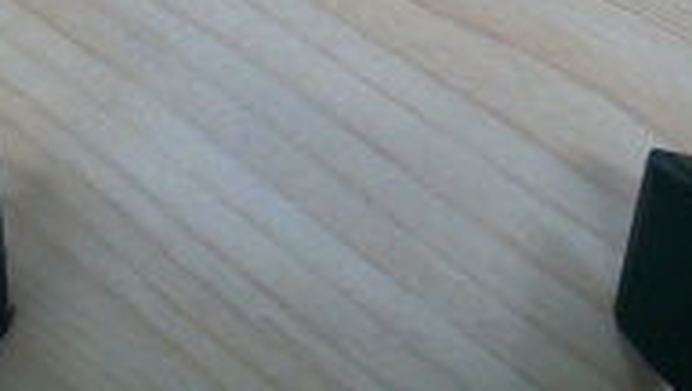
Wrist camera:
<question>What's the distance to the spot at <487, 269> from the camera position in centimetres? Tell me briefly.</question>
<answer>10.8 centimetres from the camera.</answer>
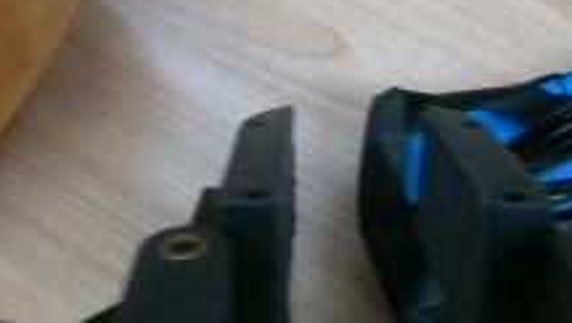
<question>What's the distance to the spot at <485, 138> from the camera position in centimetres? Tell me briefly.</question>
<answer>8.8 centimetres from the camera.</answer>
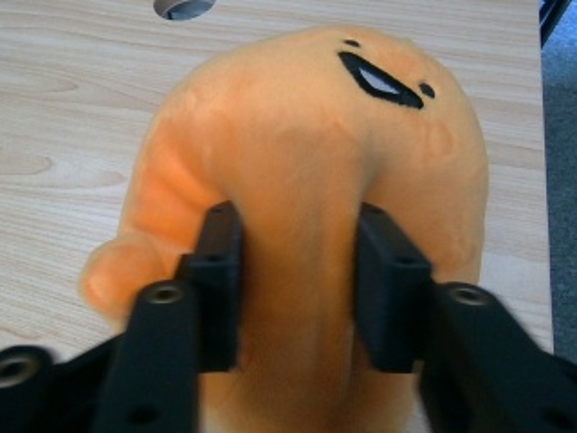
<question>What's the distance to the spot at <177, 80> from the camera position in centimetres? Tell me briefly.</question>
<answer>25.8 centimetres from the camera.</answer>
